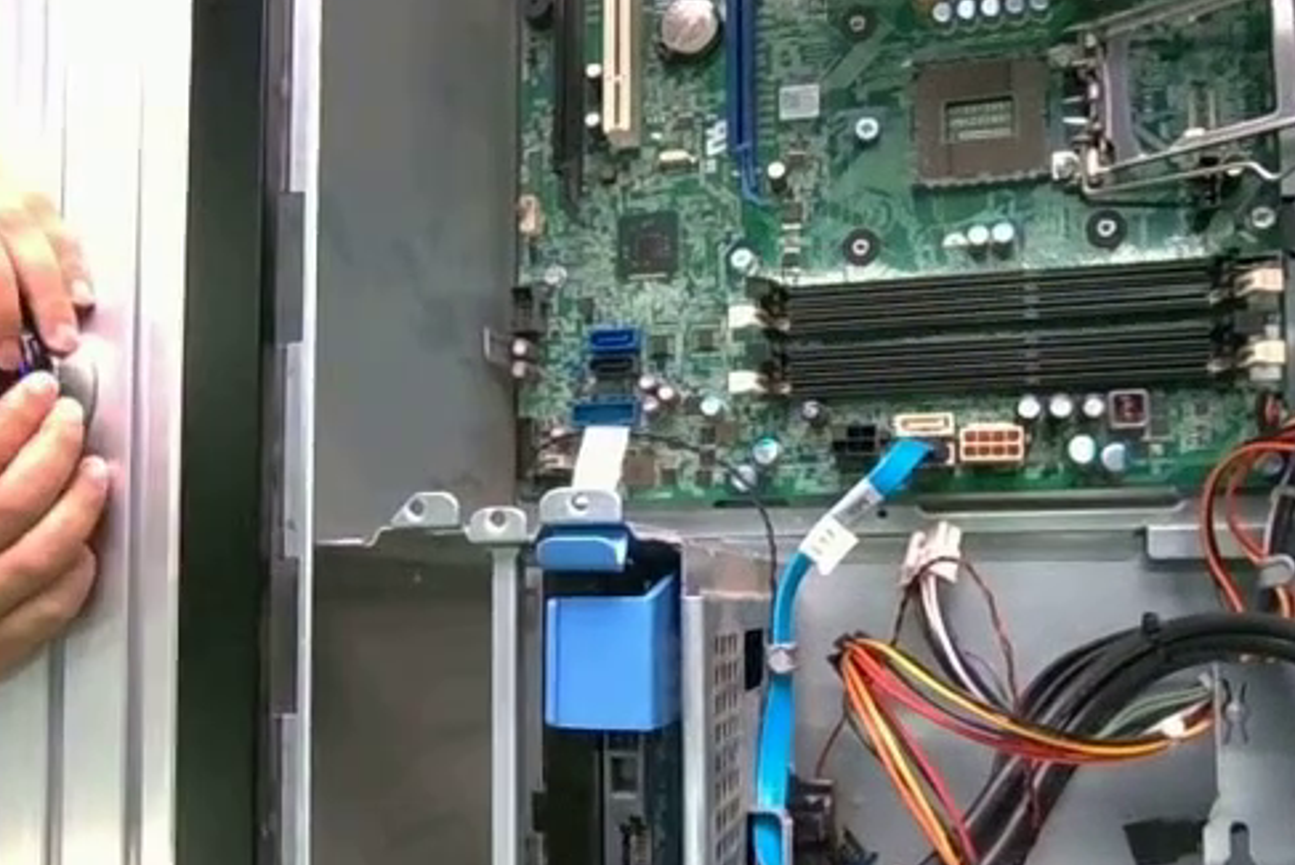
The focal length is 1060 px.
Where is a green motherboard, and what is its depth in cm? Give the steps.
Location: (809, 240)
Edges: (522, 198), (1280, 198)
Size in pixels = 1280 − 522 = 758 px
True size ≈ 24.2 cm
Depth = focal length × true size / size in pixels = 1060 × 24.2 / 758 = 33.8 cm
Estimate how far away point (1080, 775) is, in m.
0.333
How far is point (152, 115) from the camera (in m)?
0.433
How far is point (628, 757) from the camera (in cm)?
21.3
